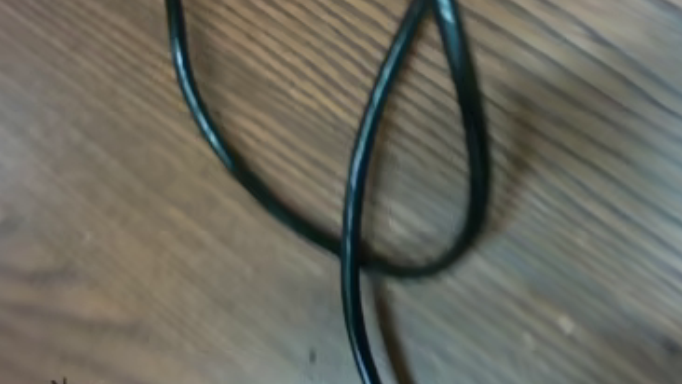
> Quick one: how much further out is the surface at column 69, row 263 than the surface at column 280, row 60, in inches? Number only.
1.3
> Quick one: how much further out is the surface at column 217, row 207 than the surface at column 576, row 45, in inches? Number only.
1.6
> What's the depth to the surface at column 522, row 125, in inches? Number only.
6.0
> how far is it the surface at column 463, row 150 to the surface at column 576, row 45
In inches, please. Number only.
1.5
